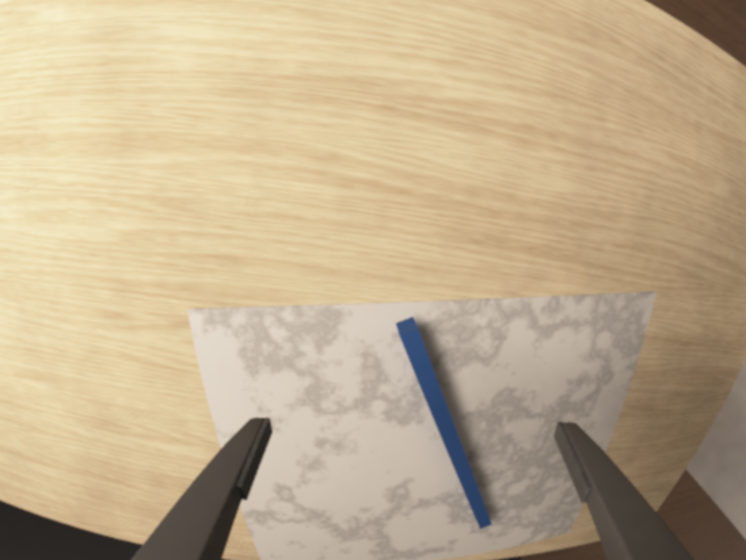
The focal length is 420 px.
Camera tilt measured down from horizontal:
69 deg
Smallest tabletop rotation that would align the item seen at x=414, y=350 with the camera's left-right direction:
70 deg
